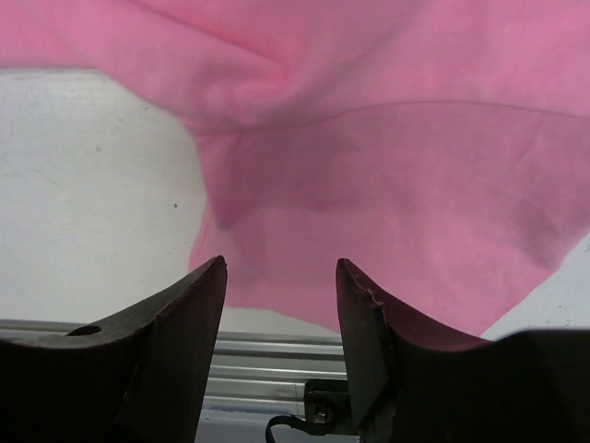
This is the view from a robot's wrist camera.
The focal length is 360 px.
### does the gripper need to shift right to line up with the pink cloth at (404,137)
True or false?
True.

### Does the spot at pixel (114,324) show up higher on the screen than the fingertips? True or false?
False.

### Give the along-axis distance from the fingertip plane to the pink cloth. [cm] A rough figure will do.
4 cm.

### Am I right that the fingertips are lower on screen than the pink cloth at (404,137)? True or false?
True.

